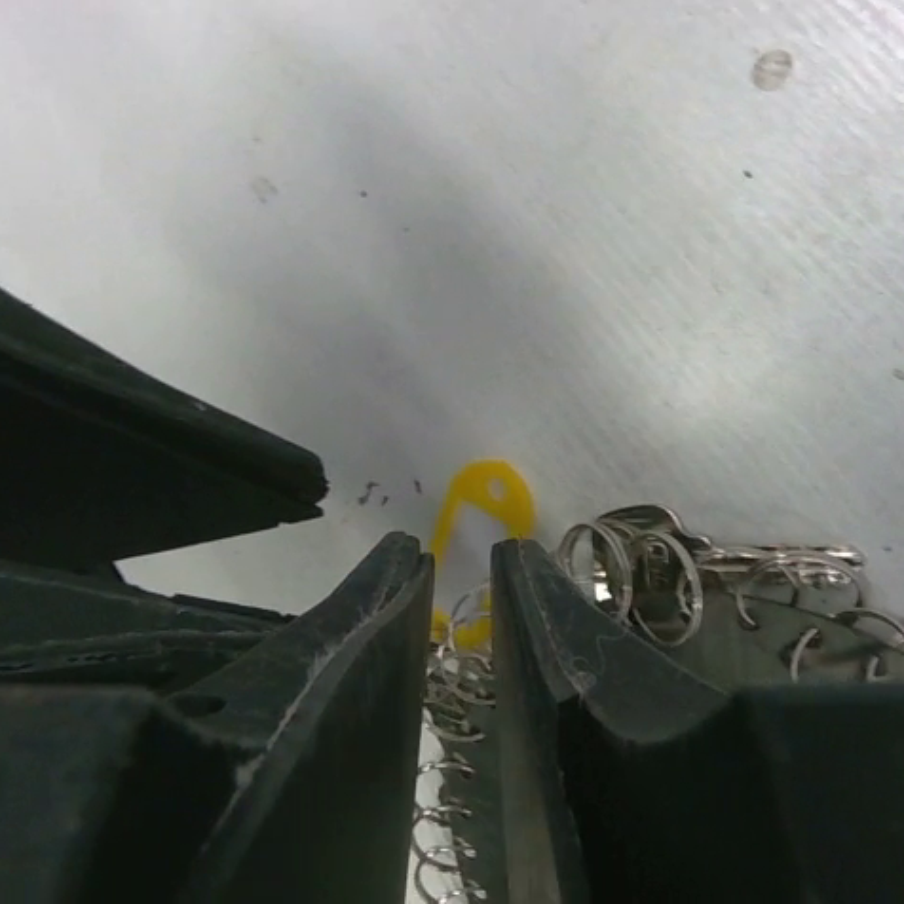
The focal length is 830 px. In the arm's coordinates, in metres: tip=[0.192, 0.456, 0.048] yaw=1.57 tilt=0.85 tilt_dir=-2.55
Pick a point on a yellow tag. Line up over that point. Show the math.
Yellow tag: at (489, 487)
Spot straight below the gripper: (558, 498)
Gap right in the image ≈ -0.018 m
Gap up in the image ≈ 0.000 m
Image right, in the arm's axes = (cos(yaw), sin(yaw)) = (cos(1.57), sin(1.57)) = (0.001, 1.000)
Image up, in the arm's axes = (-sin(yaw), cos(yaw)) = (-1.000, 0.001)
Move = gap right × image right + gap up × image up = -0.018 × (0.001, 1.000) + 0.000 × (-1.000, 0.001) = (0.000, -0.018) m
New position = tip + move = (0.192, 0.456) + (0.000, -0.018) = (0.192, 0.438) m
Length of the move = √(0.000² + (-0.018)²) = 0.018 m
Lined up already (within 0.02 m)? 0.018 < 0.02, so yes
